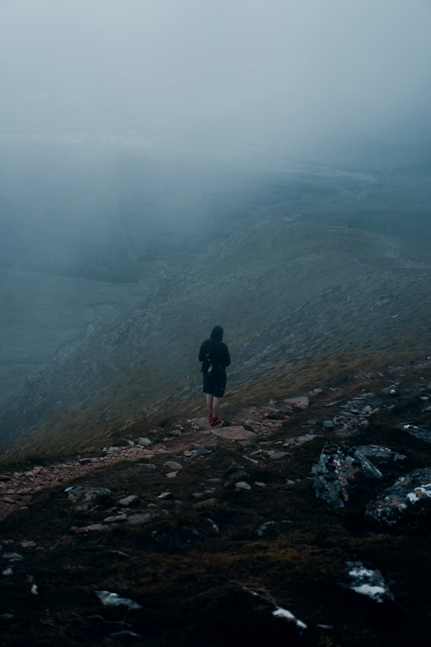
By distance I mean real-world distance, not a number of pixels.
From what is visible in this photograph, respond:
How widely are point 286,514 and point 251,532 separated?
110cm

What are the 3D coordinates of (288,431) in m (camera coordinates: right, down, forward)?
(2.54, 3.77, 15.74)

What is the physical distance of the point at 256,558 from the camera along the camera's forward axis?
23.4ft

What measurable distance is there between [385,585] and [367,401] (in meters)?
11.8

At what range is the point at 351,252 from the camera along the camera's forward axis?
257ft

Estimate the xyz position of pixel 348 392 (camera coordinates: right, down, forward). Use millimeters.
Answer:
(5744, 2960, 19359)

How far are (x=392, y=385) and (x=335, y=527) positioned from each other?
12.4 meters

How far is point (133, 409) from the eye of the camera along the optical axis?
54844 mm

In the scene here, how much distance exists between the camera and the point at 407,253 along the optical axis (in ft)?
249

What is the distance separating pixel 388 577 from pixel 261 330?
53500 millimetres

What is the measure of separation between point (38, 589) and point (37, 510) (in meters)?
3.62

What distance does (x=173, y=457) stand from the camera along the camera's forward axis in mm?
13656

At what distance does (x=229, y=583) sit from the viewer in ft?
21.1

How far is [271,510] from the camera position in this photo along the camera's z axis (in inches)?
368

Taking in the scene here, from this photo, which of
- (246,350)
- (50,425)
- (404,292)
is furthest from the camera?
(50,425)

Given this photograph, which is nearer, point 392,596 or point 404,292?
point 392,596

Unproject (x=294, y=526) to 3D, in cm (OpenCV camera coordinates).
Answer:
(149, 381, 846)

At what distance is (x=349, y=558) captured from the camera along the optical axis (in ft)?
23.2

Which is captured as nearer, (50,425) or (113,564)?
(113,564)

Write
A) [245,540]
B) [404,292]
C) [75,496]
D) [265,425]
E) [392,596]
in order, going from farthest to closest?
[404,292]
[265,425]
[75,496]
[245,540]
[392,596]

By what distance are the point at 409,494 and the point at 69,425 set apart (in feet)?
191

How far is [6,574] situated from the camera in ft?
23.7

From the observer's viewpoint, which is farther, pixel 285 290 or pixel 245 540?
pixel 285 290
